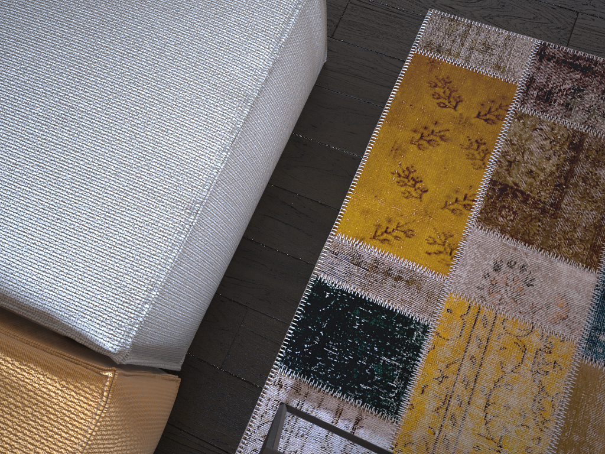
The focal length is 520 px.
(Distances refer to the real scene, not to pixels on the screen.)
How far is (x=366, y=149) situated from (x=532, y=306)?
0.53 metres

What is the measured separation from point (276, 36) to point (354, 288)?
1.86 ft

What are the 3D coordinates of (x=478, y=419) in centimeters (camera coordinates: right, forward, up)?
(37, 110, -40)

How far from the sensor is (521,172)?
49.5 inches

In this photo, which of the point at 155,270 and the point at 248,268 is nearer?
the point at 155,270

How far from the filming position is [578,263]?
46.5 inches

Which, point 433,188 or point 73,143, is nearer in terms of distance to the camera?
point 73,143

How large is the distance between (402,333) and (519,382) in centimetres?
26

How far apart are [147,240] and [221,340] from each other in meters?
0.38

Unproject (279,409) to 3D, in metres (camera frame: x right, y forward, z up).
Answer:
(-0.05, 1.06, -0.36)

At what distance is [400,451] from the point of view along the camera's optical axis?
1.09m

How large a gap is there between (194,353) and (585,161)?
103 centimetres

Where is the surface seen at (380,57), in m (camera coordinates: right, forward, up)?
(0.21, 1.39, 0.46)

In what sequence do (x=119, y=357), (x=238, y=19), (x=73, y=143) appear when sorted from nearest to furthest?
(x=119, y=357)
(x=73, y=143)
(x=238, y=19)

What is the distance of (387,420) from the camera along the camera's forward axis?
1112 millimetres

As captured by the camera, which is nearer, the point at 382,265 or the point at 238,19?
the point at 238,19

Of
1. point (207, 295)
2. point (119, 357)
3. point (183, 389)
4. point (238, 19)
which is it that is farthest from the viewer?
point (183, 389)

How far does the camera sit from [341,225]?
4.10ft

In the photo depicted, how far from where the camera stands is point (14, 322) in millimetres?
925

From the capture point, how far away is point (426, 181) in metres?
1.27

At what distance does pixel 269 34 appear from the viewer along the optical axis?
1.02 meters

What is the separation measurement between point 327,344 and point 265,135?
18.8 inches

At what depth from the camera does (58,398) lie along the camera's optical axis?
32.4 inches
